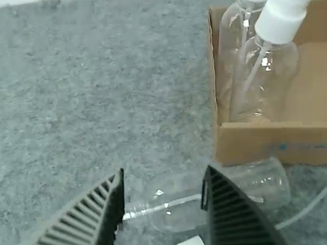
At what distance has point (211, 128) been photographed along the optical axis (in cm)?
25.6

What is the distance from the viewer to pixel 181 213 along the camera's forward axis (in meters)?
0.21

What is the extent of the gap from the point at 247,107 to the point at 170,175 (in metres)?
0.08

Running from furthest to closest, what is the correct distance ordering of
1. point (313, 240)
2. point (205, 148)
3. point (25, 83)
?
point (25, 83) → point (205, 148) → point (313, 240)

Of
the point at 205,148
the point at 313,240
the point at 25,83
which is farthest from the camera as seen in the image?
the point at 25,83

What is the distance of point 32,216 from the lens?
22.4 centimetres

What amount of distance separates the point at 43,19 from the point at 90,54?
0.10m

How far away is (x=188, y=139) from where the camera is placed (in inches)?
10.09

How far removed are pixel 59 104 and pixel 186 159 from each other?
0.468 ft

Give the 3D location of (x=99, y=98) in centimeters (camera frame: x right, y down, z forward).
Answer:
(-6.5, -2.4, 29.4)

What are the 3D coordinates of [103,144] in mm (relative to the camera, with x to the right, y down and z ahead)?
(-54, 20, 262)

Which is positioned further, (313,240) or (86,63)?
(86,63)

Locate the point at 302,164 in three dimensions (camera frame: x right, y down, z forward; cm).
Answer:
(10.8, 3.3, 23.2)

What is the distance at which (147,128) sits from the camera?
0.875 feet

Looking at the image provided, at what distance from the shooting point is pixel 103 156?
10.01 inches

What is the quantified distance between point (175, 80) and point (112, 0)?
0.17 m

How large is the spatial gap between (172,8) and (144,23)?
0.04 m

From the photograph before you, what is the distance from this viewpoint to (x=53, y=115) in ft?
0.94

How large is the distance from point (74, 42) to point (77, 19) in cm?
4.4

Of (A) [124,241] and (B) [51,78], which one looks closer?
(A) [124,241]

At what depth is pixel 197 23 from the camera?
1.138ft

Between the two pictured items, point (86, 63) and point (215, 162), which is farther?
point (86, 63)

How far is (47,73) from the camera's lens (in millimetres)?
323
